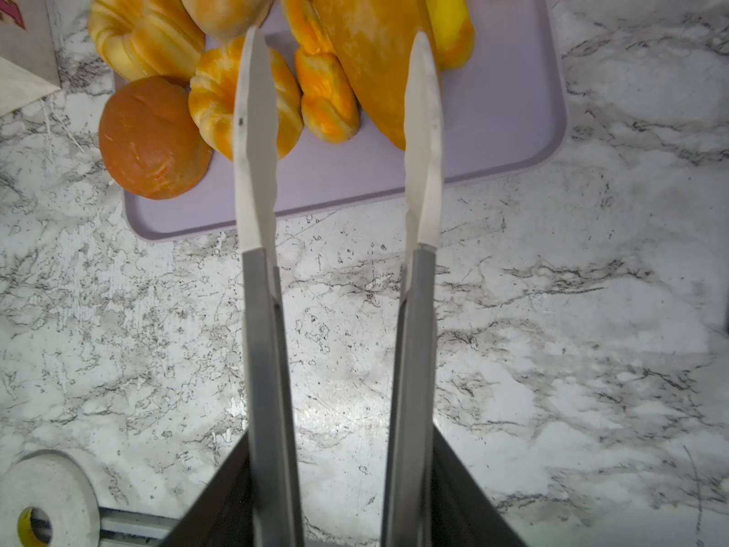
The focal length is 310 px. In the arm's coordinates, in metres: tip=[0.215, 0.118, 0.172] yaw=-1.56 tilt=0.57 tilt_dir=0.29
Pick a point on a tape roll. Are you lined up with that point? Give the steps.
Tape roll: at (43, 483)
Spot straight below the gripper: (377, 345)
Error right in the image: about -0.319 m
Error up in the image: about -0.128 m
Image right, in the arm's axes = (cos(yaw), sin(yaw)) = (cos(-1.56), sin(-1.56)) = (0.011, -1.000)
Image up, in the arm's axes = (-sin(yaw), cos(yaw)) = (1.000, 0.011)
Move = error right * image right + error up * image up = -0.319 * (0.011, -1.000) + (-0.128) * (1.000, 0.011) = (-0.132, 0.318) m
New position = tip + move = (0.215, 0.118) + (-0.132, 0.318) = (0.083, 0.436) m
Distance to move = sqrt((-0.132)^2 + 0.318^2) = 0.344 m
Lined up (within 0.02 m)? 0.344 >= 0.02, so no
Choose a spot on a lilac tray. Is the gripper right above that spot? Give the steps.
Lilac tray: at (505, 110)
Spot straight below the gripper: (377, 345)
Error right in the image: about 0.104 m
Error up in the image: about 0.173 m
Image right, in the arm's axes = (cos(yaw), sin(yaw)) = (cos(-1.56), sin(-1.56)) = (0.011, -1.000)
Image up, in the arm's axes = (-sin(yaw), cos(yaw)) = (1.000, 0.011)
Move = error right * image right + error up * image up = 0.104 * (0.011, -1.000) + 0.173 * (1.000, 0.011) = (0.174, -0.102) m
New position = tip + move = (0.215, 0.118) + (0.174, -0.102) = (0.389, 0.016) m
Distance to move = sqrt(0.174^2 + (-0.102)^2) = 0.202 m
Lined up (within 0.02 m)? 0.202 >= 0.02, so no
